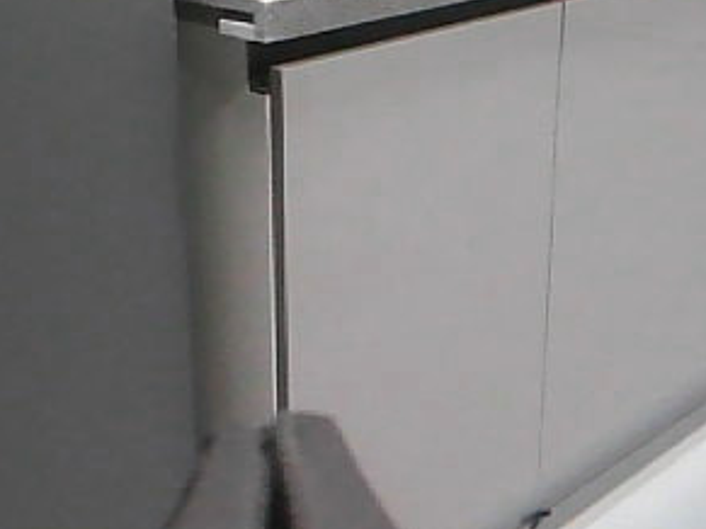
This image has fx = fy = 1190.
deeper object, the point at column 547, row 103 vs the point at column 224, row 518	The point at column 547, row 103.
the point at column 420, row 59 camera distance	1.28 m.
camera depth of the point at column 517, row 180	1.49 m.
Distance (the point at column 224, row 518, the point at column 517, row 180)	1.42 m.
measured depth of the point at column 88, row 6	0.84 m.
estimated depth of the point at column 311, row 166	1.21 m.
